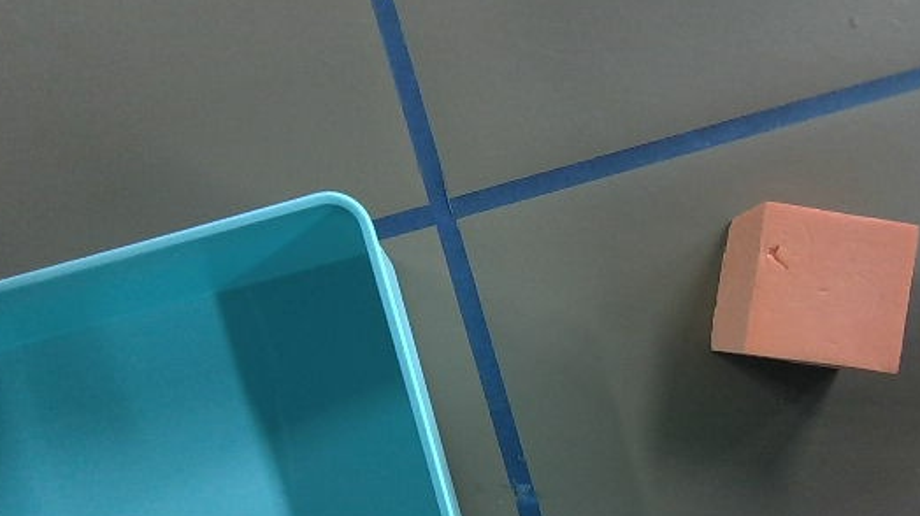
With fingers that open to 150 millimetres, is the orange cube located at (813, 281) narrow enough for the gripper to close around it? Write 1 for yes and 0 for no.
1
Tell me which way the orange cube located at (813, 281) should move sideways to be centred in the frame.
Left
